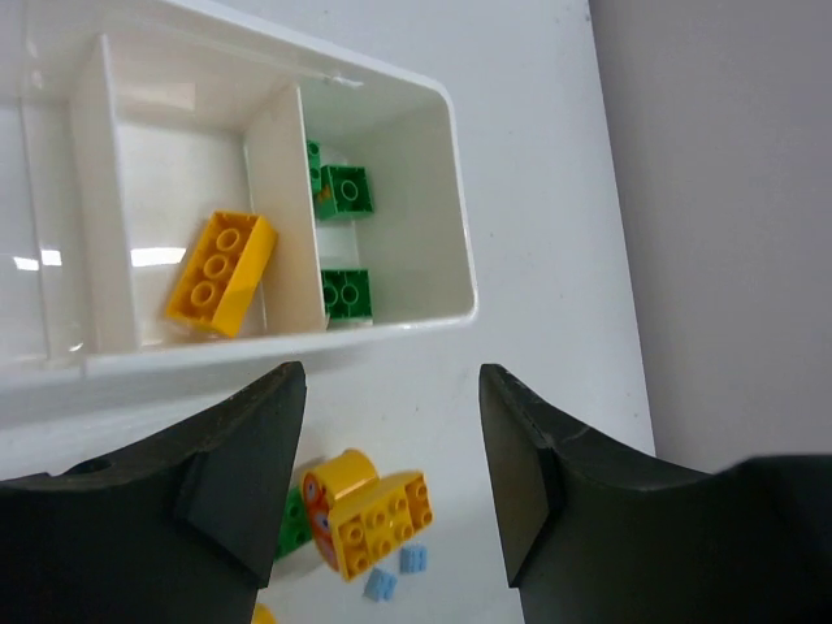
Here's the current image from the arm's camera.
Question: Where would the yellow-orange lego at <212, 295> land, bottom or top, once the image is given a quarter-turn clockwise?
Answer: top

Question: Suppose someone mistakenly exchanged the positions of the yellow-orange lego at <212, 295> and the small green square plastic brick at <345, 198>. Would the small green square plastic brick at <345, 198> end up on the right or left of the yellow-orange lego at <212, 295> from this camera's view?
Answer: left

